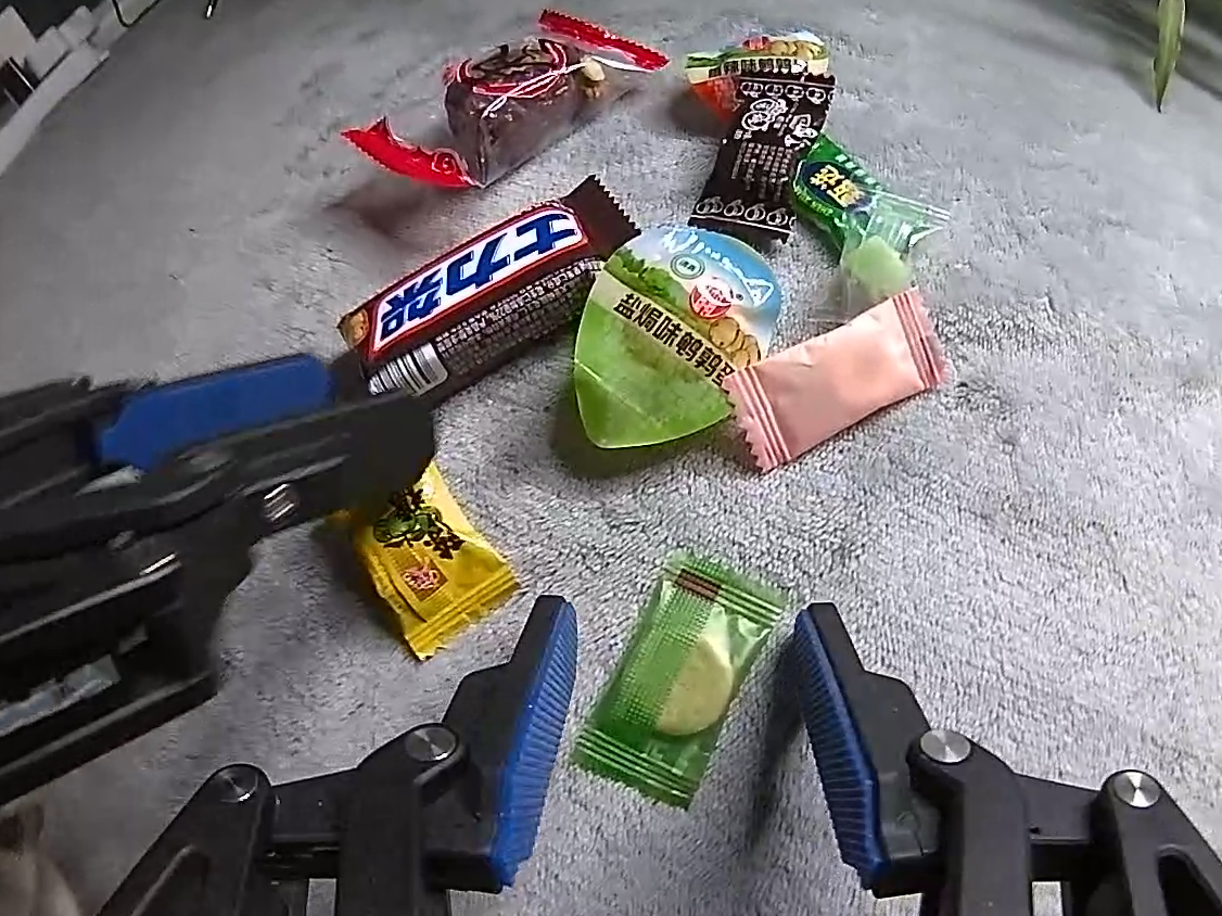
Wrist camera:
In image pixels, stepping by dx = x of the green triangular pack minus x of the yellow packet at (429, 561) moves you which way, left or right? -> Right.
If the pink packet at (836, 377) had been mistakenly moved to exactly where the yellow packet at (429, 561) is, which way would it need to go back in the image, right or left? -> Right.
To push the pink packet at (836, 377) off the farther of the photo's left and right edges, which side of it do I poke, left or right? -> Right.
